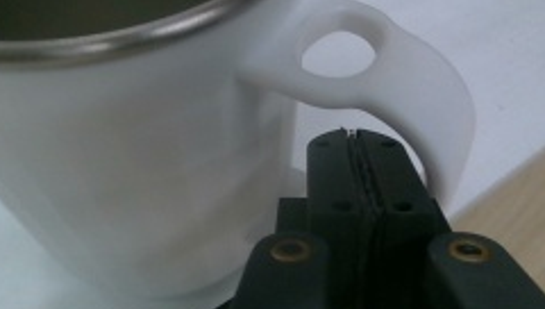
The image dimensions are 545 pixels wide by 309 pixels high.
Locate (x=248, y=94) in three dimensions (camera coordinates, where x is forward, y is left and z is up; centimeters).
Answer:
(8.3, 0.4, 1.0)

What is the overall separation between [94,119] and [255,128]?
0.028 m

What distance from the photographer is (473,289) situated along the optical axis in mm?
63

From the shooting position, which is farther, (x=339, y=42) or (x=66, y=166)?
(x=339, y=42)

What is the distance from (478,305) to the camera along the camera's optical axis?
60 millimetres

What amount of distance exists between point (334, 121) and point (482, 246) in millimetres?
134

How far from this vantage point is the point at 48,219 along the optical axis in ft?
0.380

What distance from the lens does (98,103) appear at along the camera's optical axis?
3.26 inches

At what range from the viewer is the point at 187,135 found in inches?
3.86

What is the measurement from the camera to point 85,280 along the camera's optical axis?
14.9cm

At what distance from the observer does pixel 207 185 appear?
114 mm

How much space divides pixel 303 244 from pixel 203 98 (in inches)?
1.15

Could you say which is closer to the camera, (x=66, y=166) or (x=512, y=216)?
(x=66, y=166)

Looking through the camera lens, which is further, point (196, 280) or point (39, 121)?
point (196, 280)

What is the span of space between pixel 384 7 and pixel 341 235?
0.594 feet

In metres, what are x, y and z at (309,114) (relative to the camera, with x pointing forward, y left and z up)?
(0.201, -0.016, 0.016)

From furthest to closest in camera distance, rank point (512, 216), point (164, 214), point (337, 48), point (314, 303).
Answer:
1. point (337, 48)
2. point (512, 216)
3. point (164, 214)
4. point (314, 303)

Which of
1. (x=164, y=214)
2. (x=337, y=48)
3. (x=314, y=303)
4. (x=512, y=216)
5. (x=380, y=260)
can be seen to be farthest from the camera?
(x=337, y=48)

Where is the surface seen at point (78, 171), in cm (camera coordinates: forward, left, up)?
(9.7, 3.7, -0.3)

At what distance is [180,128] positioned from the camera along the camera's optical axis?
9.5 cm

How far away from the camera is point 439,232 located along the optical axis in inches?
3.18

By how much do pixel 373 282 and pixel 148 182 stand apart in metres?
0.050
